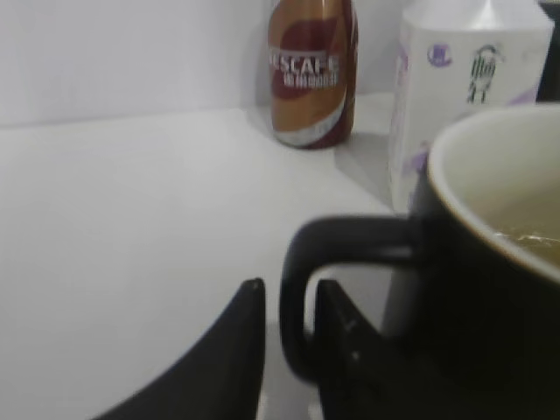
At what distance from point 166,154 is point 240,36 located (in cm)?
11.2

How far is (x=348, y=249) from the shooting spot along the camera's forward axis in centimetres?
9.6

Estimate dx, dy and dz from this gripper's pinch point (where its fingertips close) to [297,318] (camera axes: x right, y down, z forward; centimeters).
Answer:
(0.2, -0.1, -1.4)

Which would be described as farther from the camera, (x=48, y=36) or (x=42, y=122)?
(x=42, y=122)

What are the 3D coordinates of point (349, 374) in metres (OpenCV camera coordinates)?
(0.012, 0.030, 0.073)

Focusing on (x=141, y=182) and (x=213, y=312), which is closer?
(x=213, y=312)

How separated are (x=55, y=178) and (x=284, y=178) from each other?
0.142 metres

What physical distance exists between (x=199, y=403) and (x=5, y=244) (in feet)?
0.635

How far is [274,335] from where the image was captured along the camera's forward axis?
16.1 centimetres

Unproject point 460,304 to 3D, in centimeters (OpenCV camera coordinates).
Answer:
(3.6, 2.2, 8.7)

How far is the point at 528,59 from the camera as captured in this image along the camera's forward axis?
17.7cm

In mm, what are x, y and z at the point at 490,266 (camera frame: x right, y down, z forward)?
(38, 13, 78)

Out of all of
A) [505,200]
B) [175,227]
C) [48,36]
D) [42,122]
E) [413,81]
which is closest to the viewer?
[505,200]

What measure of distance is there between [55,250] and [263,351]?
0.143m

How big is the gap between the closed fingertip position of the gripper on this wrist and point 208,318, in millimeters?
59

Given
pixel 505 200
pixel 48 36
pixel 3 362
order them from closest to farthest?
pixel 505 200
pixel 3 362
pixel 48 36

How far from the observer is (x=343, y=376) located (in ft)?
0.252

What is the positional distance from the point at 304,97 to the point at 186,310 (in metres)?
0.151

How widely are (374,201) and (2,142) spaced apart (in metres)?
0.269

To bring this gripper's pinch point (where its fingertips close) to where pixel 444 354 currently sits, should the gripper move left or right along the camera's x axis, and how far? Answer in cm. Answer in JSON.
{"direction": "right", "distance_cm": 3.4}

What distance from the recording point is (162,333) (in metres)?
0.163

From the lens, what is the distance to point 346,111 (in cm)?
28.1

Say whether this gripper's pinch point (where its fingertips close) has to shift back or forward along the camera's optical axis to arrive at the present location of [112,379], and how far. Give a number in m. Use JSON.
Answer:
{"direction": "forward", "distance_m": 0.028}

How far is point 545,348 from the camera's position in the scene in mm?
73

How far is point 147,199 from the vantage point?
243 mm

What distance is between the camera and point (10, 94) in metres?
0.326

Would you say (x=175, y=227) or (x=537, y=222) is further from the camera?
(x=175, y=227)
